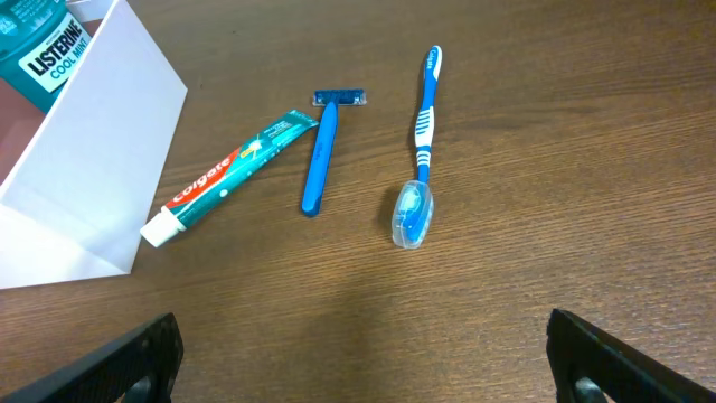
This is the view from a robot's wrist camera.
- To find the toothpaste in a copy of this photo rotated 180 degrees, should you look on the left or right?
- Right.
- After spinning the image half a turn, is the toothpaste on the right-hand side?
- Yes.
